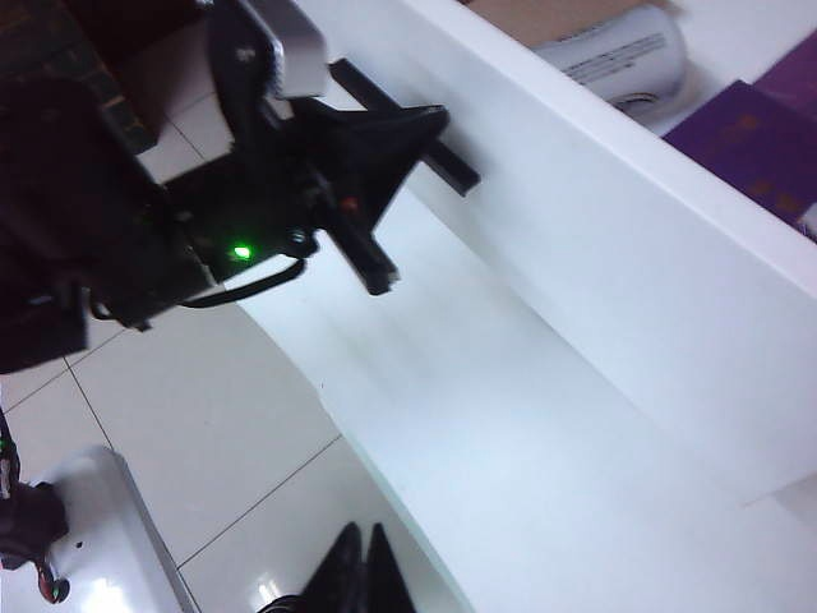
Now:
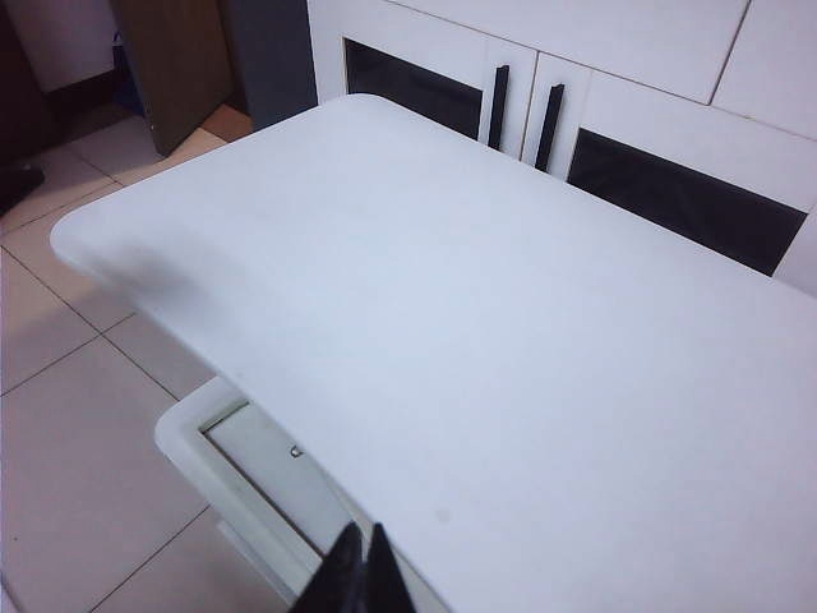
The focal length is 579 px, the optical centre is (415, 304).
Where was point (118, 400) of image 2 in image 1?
hidden
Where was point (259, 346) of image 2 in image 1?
[419, 448]
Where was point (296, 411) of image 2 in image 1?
[454, 543]
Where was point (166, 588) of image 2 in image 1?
[327, 485]
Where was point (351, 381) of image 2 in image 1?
[512, 512]
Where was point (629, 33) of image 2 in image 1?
out of view
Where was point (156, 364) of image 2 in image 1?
hidden
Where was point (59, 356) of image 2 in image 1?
hidden
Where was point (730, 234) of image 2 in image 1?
out of view
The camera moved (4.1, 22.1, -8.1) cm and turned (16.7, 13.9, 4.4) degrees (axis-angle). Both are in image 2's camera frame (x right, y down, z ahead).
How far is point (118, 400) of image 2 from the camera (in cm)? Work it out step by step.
Match in image 1: hidden, so can't triangulate
Depth ≈ 140.0 cm
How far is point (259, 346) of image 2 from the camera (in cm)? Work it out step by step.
Match in image 1: (419, 448)
Lens distortion: small
Corrected for the turn = (419, 448) rotated by (-16.7, -13.9, -4.4) degrees = (286, 660)
Disparity in y = 660 − 346 = 314 px
Pixels from centre = 660 − 304 = 356 px
Depth = (focal length × move down − pixels from centre × move ahead) / disparity = (579 × 22.1 − 356 × (-8.1)) / 314 = (12795.9 − (-2883.6)) / 314 = 15679.5 / 314 = 49.9 cm
